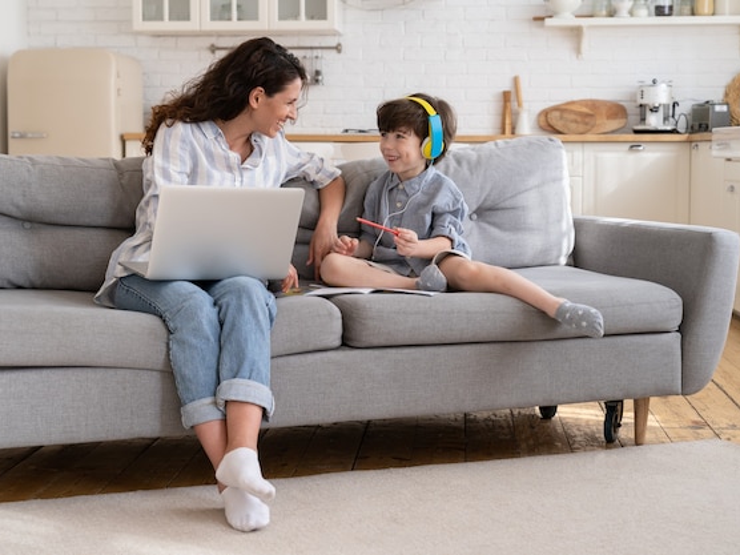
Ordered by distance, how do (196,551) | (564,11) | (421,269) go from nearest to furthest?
(196,551), (421,269), (564,11)

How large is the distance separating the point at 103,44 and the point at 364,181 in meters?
3.95

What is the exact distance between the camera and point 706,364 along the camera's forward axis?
3053mm

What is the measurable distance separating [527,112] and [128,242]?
4132mm

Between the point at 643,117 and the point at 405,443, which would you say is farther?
the point at 643,117

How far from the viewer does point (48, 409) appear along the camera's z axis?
251cm

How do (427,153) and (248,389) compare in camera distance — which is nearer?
(248,389)

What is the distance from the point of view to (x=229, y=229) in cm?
260

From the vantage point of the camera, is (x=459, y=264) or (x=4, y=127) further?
(x=4, y=127)

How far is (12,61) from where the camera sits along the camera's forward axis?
6316mm

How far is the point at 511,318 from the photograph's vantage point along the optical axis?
2846 mm

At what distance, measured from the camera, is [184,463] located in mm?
2943

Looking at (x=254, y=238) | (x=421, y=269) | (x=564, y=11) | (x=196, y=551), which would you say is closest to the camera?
(x=196, y=551)

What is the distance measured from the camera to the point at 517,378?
114 inches

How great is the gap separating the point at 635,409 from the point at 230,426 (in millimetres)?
1241

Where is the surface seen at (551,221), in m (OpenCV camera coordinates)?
(0.58, -0.18, 3.55)

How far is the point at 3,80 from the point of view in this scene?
21.3 feet

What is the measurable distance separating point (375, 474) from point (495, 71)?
431cm

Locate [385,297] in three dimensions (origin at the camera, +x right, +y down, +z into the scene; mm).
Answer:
(38, 50, 2795)

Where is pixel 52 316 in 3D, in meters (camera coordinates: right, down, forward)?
(-0.71, 0.09, 2.51)

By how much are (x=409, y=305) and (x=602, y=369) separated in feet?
1.88

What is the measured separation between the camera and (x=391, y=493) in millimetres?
2648

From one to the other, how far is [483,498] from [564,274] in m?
0.93
